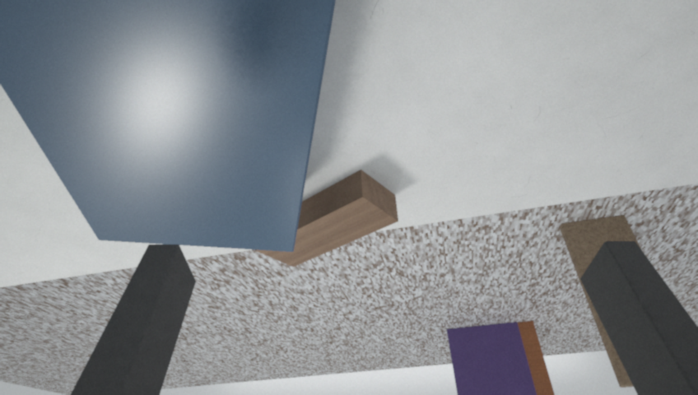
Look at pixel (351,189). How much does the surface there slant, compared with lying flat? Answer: 90°
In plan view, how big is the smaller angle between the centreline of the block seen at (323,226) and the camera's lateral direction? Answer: 40°
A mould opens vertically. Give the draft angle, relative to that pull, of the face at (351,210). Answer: 90°
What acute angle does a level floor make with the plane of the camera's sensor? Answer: 55°
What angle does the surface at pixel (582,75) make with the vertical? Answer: 90°
